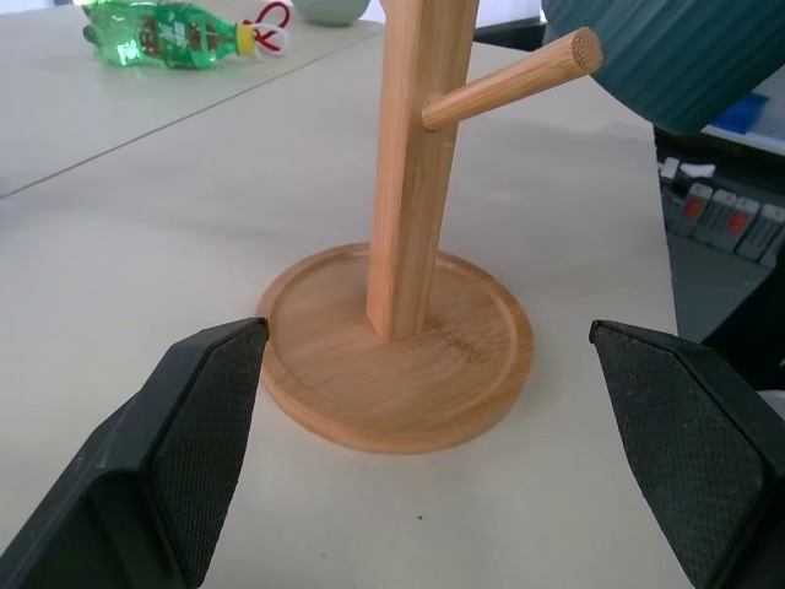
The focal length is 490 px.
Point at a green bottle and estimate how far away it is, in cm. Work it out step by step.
Position in the image: (131, 33)
Endpoints: (84, 31), (253, 38)
Span in the image = sqrt((253 - 84)^2 + (38 - 31)^2) = 169 px
Actual span ≈ 15.8 cm
Depth = focal length * actual span / span in the image = 490 * 15.8 / 169 = 45.8 cm
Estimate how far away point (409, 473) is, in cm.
17.5
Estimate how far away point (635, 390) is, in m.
0.087
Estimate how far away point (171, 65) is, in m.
0.479
